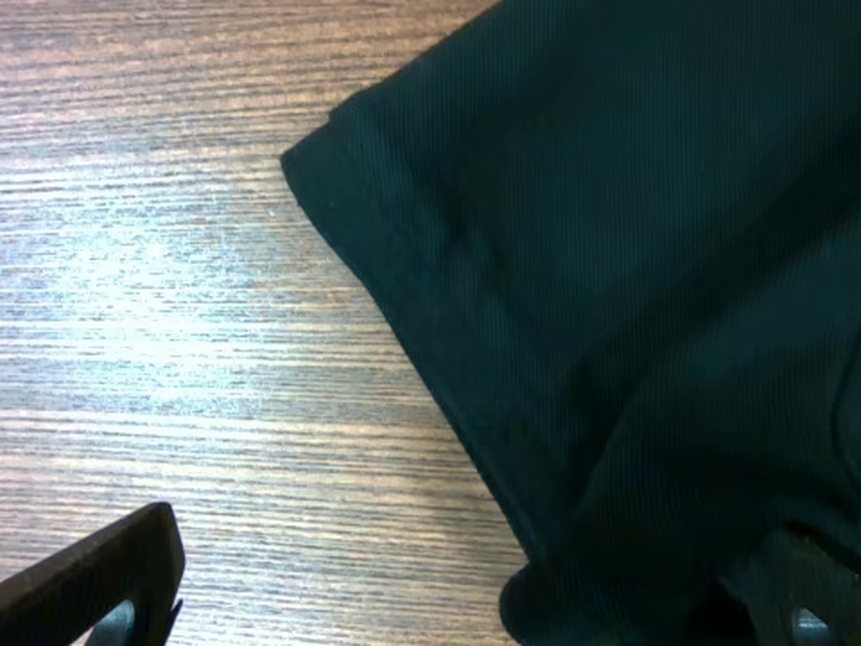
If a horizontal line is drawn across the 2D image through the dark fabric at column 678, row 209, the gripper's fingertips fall below it.
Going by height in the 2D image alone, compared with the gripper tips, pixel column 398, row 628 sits lower.
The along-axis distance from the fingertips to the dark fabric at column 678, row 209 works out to 54mm.
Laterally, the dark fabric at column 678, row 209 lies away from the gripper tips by 45mm to the right.
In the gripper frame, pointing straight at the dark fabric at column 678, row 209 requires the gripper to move up.
